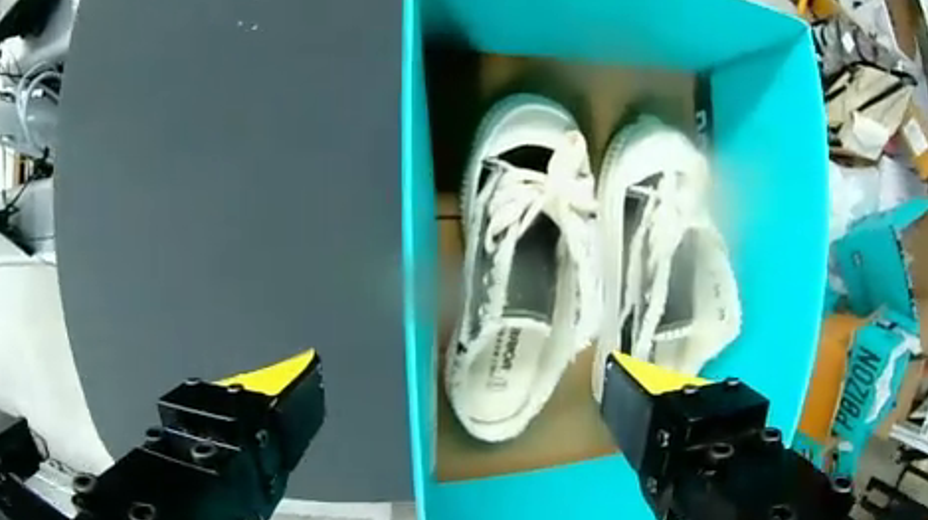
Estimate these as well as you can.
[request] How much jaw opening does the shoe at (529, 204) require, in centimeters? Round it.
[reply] My estimate is 8 cm.
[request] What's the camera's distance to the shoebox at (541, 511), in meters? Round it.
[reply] Estimated at 0.29 m.
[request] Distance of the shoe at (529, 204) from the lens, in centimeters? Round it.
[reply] 26 cm, roughly.
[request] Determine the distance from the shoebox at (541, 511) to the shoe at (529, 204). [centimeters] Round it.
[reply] About 26 cm.
